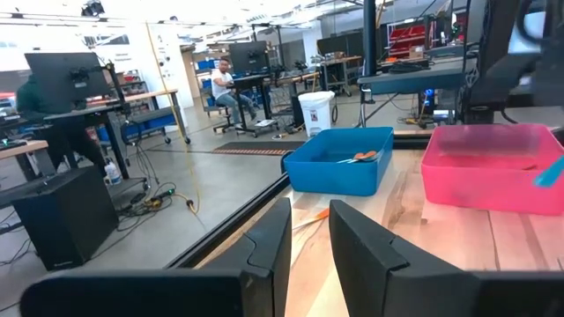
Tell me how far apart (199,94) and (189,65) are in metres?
0.593

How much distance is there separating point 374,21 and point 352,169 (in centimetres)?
83.4

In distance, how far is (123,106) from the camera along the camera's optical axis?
2.896m

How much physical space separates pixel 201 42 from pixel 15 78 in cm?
293.6

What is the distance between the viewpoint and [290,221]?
9.2 cm

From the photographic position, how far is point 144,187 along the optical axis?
3.218m

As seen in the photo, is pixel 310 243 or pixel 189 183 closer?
pixel 310 243

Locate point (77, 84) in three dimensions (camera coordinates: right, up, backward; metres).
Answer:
(-1.934, 0.712, -2.631)

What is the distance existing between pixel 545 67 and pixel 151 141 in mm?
5836

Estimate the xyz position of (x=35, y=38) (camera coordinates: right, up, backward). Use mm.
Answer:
(-3616, 1789, -4104)

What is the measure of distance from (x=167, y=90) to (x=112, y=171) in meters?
2.139

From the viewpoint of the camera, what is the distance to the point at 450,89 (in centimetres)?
101.6

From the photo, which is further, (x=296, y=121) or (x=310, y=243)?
(x=296, y=121)

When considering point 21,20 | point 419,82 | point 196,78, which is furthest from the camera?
point 196,78

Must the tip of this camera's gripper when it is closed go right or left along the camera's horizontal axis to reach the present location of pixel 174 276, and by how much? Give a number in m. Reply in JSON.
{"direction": "left", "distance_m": 0.024}

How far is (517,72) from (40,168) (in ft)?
9.781

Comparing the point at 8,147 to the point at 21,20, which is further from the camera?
the point at 21,20

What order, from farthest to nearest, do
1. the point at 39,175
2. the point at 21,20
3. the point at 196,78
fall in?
the point at 196,78, the point at 21,20, the point at 39,175

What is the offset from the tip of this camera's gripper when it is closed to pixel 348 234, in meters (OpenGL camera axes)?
(0.008, -0.001, 0.030)

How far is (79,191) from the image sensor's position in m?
2.096

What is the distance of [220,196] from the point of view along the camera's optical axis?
9.209 feet

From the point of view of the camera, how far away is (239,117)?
5.139 meters

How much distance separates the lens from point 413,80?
1.060 m

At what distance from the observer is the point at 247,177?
10.431ft

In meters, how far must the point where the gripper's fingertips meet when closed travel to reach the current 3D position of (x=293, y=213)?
0.403

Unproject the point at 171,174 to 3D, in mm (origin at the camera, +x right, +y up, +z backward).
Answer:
(-1452, -173, -3654)

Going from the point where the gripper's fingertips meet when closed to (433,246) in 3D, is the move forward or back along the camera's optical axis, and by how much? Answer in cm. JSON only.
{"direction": "forward", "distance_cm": 25.4}
